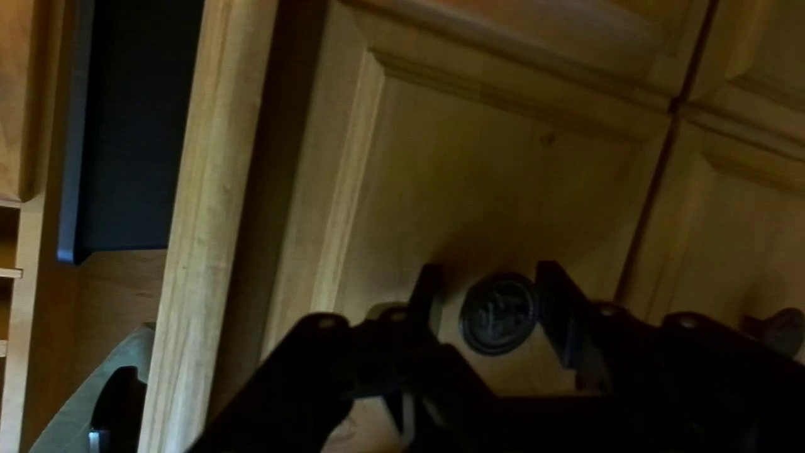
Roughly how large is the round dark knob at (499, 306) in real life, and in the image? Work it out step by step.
True size ≈ 2.8 cm
Edges: (499, 274), (499, 354)
Size in pixels = 354 - 274 = 80 px
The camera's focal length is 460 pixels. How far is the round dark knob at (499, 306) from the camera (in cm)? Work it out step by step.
Depth = focal length * true size / size in pixels = 460 * 2.8 / 80 = 16.1 cm
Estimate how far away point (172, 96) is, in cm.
20.9
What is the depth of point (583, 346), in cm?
12.6
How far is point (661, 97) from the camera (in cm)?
19.2
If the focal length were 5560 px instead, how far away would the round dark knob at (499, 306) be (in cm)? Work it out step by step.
Depth = focal length * true size / size in pixels = 5560 * 2.8 / 80 = 194.6 cm
